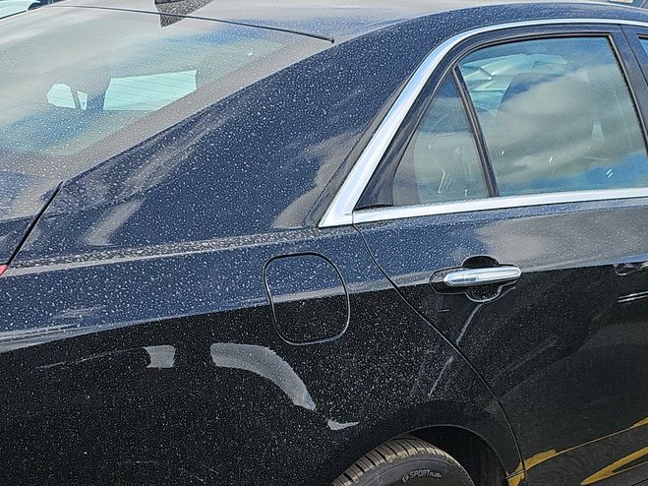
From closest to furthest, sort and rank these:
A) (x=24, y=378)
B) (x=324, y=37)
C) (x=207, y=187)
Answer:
(x=24, y=378), (x=207, y=187), (x=324, y=37)

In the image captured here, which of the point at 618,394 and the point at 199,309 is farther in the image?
the point at 618,394

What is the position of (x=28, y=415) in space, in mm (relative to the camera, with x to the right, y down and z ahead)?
(-480, 280, 1777)

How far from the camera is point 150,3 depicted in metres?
3.16

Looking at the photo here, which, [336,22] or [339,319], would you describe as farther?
[336,22]

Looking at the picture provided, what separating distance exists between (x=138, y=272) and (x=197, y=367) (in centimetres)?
20

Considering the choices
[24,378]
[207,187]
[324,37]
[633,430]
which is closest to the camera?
[24,378]

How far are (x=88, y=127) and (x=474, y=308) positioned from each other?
3.00 feet

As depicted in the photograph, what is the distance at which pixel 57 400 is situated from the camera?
1806 mm

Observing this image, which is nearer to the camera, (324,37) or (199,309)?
(199,309)

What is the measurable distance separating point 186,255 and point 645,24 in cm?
186

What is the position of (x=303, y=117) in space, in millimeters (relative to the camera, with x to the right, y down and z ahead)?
(-44, -256, 2317)

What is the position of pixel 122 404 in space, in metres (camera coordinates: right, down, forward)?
(-0.34, 0.28, 1.87)

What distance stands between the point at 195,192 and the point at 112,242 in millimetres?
207

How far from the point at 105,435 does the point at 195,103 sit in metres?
0.75

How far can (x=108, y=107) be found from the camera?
94.1 inches

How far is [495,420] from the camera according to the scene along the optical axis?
2.54m

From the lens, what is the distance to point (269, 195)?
2.18 metres

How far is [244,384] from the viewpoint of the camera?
2011 mm

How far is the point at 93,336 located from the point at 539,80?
1.53 m

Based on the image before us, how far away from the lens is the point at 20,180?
2060 millimetres

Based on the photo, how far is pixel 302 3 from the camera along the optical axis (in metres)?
2.94

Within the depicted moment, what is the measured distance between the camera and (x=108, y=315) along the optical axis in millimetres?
1873
